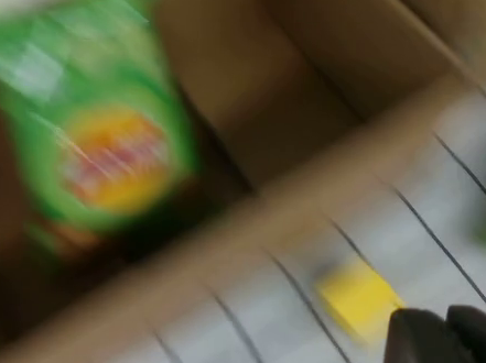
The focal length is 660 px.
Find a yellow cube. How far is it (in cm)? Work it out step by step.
Pixel: (359, 296)
Edges: (337, 322), (382, 277)
Span in pixels = √((382 - 337)² + (322 - 277)²) = 64 px
Real span ≈ 4.1 cm
Depth = focal length · real span / span in pixels = 660 · 4.1 / 64 = 42.3 cm
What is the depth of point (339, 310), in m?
0.426
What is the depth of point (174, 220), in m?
0.487
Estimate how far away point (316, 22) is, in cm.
47.5
